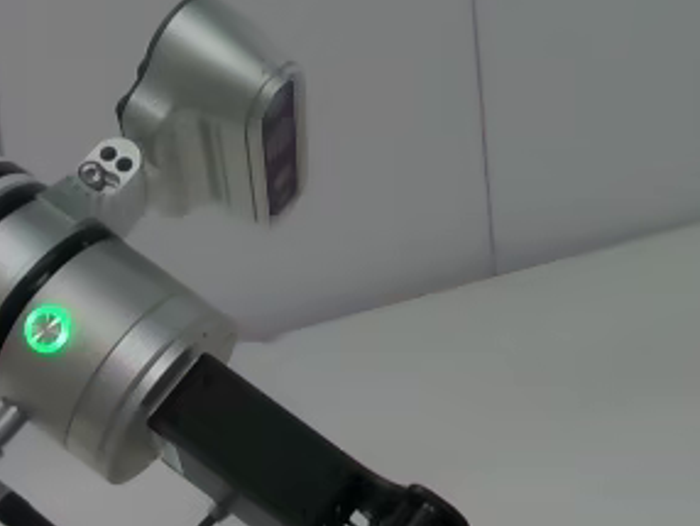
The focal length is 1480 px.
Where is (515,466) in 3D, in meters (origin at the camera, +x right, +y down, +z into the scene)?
(0.080, 0.099, 0.722)

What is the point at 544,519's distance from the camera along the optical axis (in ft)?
2.131

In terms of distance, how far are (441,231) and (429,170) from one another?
5.0 cm

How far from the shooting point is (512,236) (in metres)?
1.171

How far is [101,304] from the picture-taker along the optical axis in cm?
43.5

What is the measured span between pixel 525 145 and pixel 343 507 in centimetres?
78.1

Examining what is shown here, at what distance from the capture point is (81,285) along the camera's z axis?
43.8 cm

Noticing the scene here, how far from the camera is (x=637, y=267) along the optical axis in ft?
3.723

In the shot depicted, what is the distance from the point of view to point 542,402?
2.703ft

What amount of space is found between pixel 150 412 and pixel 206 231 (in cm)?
59.8

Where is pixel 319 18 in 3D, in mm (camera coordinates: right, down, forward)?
(-22, -173, 1042)

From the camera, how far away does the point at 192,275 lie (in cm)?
102.2

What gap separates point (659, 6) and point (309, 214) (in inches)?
14.52

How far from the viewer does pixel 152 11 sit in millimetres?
973

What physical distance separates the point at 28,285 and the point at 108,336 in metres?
0.028

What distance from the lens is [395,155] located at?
109.8 centimetres

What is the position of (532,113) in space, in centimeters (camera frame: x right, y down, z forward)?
(14.4, -11.8, 116.2)
